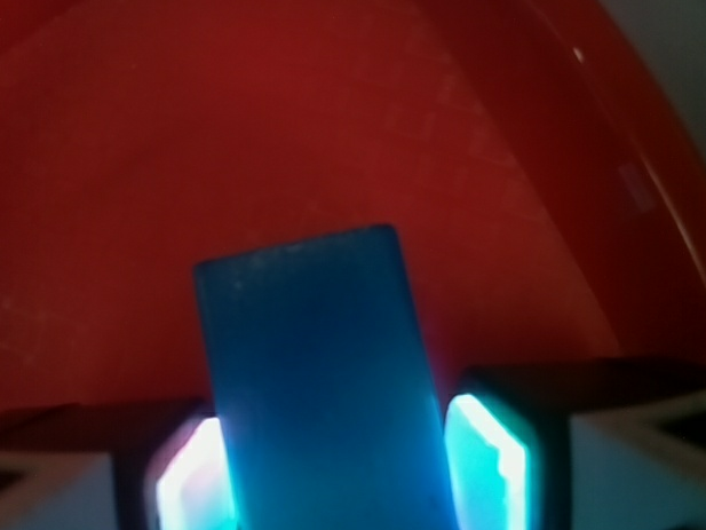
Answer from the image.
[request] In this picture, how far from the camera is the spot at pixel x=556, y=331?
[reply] 90 mm
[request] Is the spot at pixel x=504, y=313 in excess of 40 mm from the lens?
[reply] Yes
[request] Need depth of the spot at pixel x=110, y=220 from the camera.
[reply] 92 mm
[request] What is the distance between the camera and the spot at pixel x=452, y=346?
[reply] 90 mm
